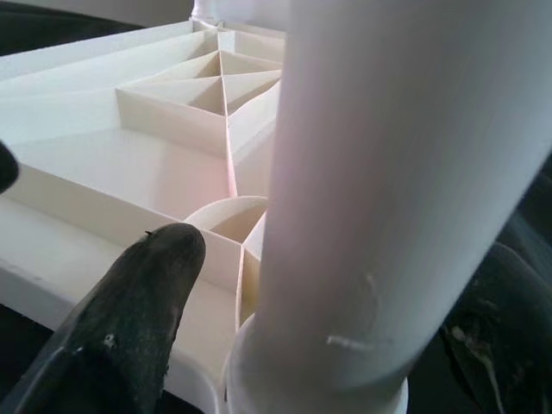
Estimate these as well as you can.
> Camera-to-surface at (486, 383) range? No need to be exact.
0.06 m
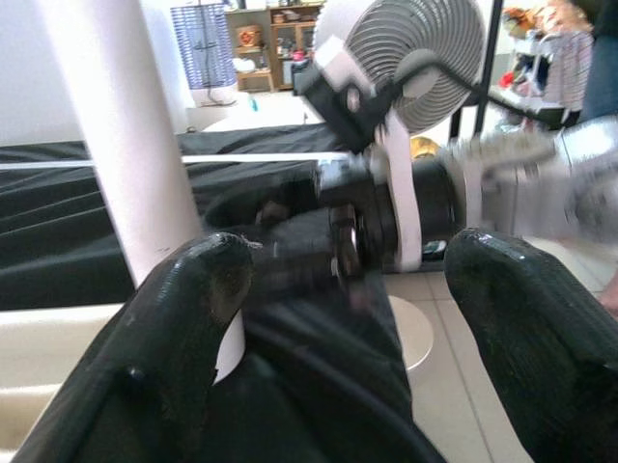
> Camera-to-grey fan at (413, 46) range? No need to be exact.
0.53 m
